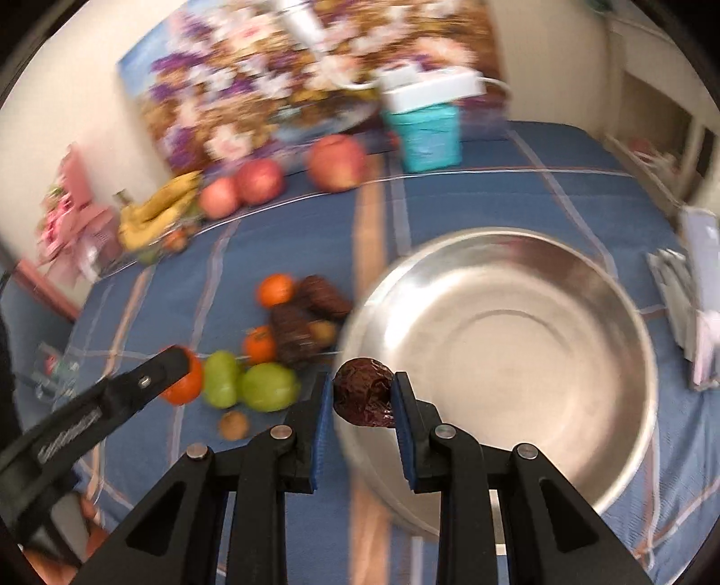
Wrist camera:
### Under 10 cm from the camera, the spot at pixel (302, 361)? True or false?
false

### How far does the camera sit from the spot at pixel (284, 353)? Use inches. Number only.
7

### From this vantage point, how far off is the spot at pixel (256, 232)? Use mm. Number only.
332

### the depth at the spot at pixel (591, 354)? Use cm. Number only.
15

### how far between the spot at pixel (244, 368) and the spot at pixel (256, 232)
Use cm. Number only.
19

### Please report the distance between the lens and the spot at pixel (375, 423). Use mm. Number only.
120

